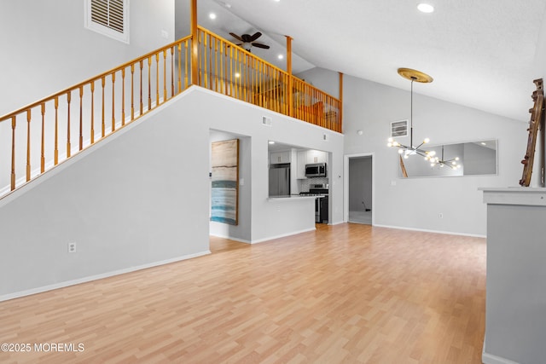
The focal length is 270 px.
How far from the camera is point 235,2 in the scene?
16.4 feet

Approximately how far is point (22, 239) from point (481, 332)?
424 cm

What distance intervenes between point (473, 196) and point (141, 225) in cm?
666

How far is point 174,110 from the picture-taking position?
3959 millimetres

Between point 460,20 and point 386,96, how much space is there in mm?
5001

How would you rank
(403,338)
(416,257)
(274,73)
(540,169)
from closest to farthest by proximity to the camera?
1. (403,338)
2. (540,169)
3. (416,257)
4. (274,73)

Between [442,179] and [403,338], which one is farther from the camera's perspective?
[442,179]

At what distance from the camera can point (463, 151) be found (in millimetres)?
6055

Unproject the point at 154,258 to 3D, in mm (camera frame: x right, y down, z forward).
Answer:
(-1655, 1075, 3729)

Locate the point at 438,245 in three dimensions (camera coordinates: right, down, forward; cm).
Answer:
(314, 121, 504)

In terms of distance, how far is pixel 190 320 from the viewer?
2.21 m

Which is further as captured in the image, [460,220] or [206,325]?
[460,220]

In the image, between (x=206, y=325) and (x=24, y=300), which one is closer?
(x=206, y=325)

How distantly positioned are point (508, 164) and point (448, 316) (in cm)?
491

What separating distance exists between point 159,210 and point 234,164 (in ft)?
6.28

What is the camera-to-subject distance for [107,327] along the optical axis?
210 centimetres

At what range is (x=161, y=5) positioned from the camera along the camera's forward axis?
5.21 metres

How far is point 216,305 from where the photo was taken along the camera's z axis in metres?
2.50

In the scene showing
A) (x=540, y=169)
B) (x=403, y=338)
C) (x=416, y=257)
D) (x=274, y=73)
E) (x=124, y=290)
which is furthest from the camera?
(x=274, y=73)

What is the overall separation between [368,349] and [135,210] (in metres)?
3.11

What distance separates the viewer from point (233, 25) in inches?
258

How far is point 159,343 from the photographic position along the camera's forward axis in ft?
6.18

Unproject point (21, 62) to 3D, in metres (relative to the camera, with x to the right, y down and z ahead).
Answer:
(-3.56, -1.69, 3.78)
